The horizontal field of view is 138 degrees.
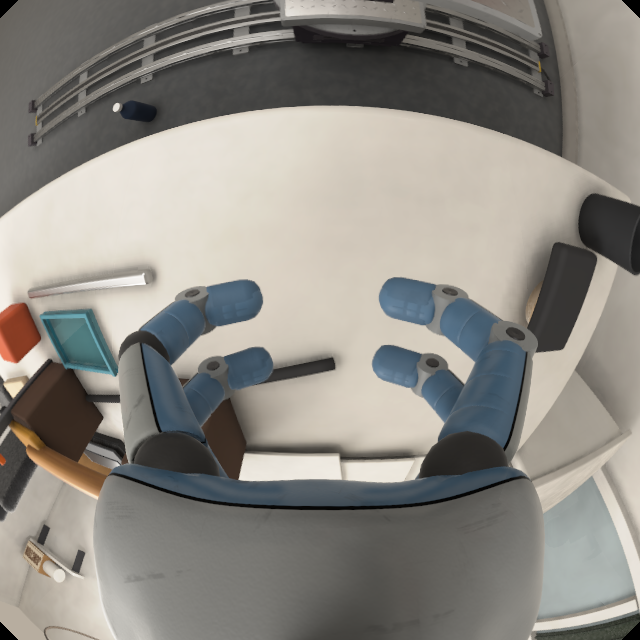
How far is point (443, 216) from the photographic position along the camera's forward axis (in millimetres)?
232

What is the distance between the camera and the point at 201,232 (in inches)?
9.59

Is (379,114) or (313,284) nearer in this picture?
(379,114)

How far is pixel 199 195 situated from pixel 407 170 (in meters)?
0.20

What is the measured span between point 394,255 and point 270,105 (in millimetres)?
872

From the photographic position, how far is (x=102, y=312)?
0.963ft

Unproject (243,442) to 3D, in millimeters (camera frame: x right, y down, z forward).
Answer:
(-130, 208, 405)

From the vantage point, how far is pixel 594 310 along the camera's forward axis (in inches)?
11.04

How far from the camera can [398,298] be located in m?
0.10

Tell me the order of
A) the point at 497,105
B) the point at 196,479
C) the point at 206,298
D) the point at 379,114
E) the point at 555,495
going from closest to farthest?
the point at 196,479
the point at 206,298
the point at 379,114
the point at 555,495
the point at 497,105

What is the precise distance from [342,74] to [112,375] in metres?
1.09

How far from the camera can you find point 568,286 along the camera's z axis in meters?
0.20

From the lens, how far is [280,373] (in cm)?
32.0

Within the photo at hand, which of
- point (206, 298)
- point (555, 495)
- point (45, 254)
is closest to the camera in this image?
point (206, 298)

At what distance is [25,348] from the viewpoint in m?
0.28

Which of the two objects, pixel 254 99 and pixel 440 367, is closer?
pixel 440 367

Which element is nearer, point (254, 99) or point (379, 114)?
point (379, 114)

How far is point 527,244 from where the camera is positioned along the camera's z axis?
239mm

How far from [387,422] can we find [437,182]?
346 mm

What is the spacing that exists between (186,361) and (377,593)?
0.37 meters

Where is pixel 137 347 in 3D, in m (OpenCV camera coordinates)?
(-0.055, 0.008, 0.067)

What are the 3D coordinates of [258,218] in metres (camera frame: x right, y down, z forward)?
(-0.059, -0.098, 0.238)

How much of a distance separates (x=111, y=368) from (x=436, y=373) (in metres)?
0.45
